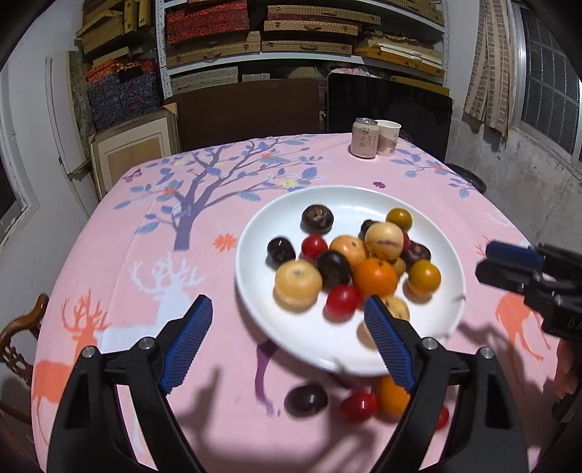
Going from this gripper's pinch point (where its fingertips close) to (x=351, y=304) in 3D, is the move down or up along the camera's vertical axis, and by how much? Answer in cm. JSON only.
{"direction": "down", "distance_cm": 2.1}

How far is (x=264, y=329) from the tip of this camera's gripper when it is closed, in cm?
4.9

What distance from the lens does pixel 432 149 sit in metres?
1.307

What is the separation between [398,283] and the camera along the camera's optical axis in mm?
224

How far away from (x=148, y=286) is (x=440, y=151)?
188.0 centimetres

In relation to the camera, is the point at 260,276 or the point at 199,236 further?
the point at 199,236

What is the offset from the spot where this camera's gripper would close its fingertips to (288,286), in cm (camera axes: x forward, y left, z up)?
(6.0, -0.1, -0.5)

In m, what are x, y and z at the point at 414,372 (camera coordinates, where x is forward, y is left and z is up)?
(0.059, -0.044, -0.046)

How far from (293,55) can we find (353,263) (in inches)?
50.53

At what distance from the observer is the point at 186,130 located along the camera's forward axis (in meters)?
1.076

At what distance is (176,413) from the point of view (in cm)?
13.0

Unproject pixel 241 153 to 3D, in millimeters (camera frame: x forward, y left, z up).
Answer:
(507, 112, 210)

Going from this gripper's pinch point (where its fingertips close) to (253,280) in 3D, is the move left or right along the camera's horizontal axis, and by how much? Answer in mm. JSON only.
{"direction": "left", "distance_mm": 33}

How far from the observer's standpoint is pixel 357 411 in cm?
12.1

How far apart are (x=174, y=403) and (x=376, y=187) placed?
439mm

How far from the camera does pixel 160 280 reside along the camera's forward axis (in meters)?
0.235

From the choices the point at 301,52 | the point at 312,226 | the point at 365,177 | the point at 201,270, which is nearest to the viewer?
the point at 201,270

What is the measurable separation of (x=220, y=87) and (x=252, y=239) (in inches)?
46.11

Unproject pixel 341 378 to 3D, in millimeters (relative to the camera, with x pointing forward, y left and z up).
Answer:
(162, -46, -120)

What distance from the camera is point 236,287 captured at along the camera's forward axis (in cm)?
23.3

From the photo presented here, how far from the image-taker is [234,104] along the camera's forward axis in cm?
105.9

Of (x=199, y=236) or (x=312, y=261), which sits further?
(x=199, y=236)

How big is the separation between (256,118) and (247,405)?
4.243 ft

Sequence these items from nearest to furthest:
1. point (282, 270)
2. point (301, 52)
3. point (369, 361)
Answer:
point (369, 361) → point (282, 270) → point (301, 52)

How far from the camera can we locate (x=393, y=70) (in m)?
1.020

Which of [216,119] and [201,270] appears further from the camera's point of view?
[216,119]

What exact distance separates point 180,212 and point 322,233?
0.229 meters
